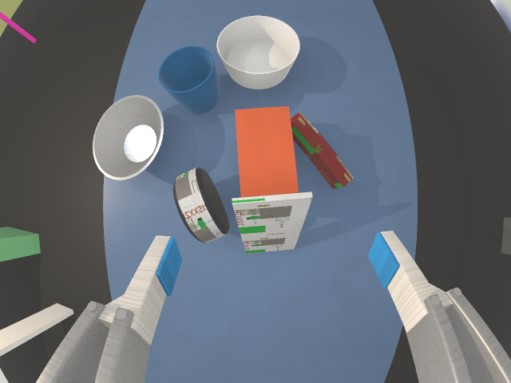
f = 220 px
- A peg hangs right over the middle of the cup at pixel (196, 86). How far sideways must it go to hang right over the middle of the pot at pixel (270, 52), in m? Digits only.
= 0.104
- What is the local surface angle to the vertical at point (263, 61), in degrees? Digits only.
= 90
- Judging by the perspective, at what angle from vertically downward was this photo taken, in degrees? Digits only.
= 3
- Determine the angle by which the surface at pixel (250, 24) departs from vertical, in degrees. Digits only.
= 8
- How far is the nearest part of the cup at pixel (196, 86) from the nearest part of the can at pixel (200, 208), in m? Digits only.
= 0.084
